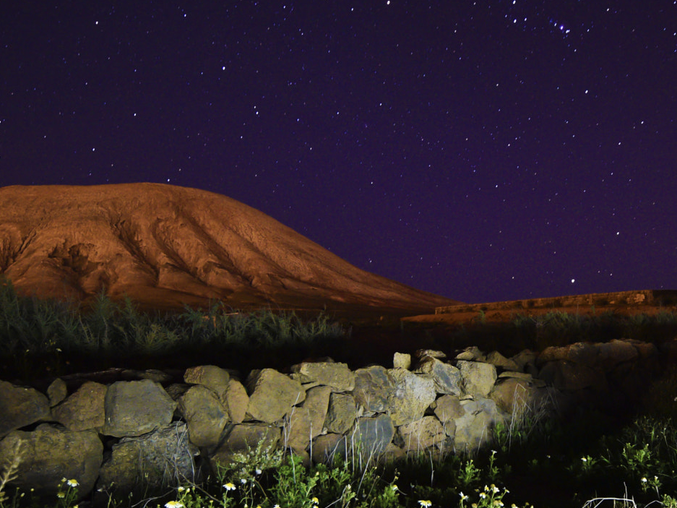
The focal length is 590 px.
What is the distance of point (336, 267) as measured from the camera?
41.1 meters

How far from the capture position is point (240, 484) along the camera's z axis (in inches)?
155

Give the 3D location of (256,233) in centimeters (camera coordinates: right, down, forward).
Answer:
(-488, -105, 4182)

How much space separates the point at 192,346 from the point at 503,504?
2.96m

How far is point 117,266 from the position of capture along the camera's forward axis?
108ft

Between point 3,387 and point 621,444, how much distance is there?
14.2ft

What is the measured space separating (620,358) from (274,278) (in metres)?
30.2

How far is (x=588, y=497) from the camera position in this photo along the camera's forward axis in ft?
12.3

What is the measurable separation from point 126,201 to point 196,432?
39.1m

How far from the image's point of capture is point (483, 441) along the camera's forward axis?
517 cm

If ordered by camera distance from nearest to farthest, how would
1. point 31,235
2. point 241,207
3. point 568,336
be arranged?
point 568,336 → point 31,235 → point 241,207

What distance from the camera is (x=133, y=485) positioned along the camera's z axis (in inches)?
159

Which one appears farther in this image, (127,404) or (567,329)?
(567,329)

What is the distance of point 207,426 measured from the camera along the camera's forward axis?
4319mm

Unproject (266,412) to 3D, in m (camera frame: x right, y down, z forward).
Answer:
(-0.50, 1.20, 4.50)

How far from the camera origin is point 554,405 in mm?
5572

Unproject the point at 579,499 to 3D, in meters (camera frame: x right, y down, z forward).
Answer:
(1.66, 1.71, 3.69)

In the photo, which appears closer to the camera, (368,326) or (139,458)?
(139,458)

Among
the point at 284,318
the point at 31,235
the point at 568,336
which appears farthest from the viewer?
the point at 31,235

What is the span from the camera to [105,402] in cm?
407

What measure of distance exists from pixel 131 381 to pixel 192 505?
1.01 meters

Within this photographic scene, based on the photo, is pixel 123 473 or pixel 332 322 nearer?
pixel 123 473

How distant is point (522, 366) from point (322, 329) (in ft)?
6.77
